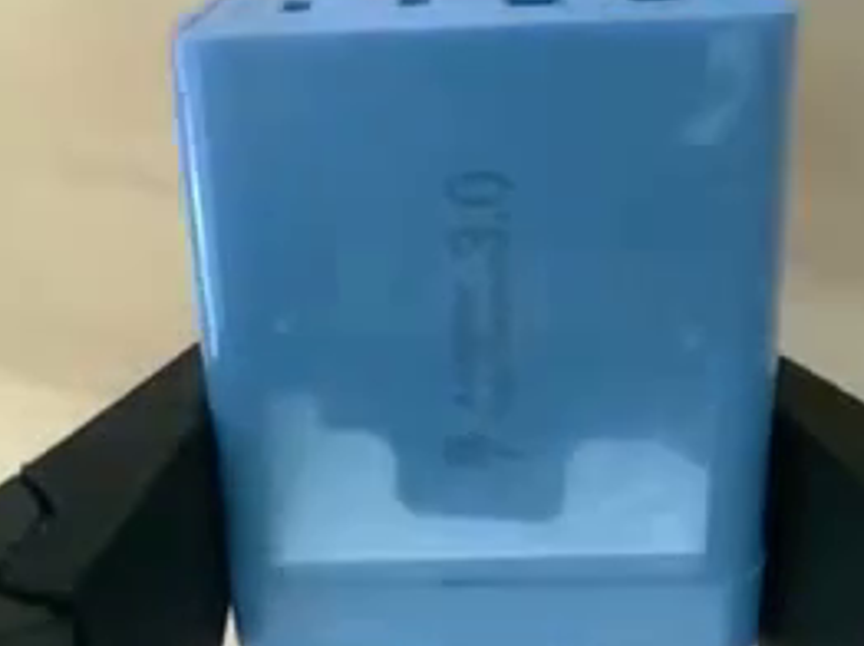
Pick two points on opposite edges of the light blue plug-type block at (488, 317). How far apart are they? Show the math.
Real span ~ 4.3 cm
Opposite edges: (203, 323), (774, 312)
Span in pixels = sqrt((774 - 203)**2 + (323 - 312)**2) = 571 px
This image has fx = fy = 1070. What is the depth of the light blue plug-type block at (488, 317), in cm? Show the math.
Depth = focal length * real span / span in pixels = 1070 * 4.3 / 571 = 8.1 cm
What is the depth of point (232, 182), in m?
0.079
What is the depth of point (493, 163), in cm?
7.7
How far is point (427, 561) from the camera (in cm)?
8.5
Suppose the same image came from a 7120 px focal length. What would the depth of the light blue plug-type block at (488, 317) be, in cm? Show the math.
Depth = focal length * real span / span in pixels = 7120 * 4.3 / 571 = 53.6 cm
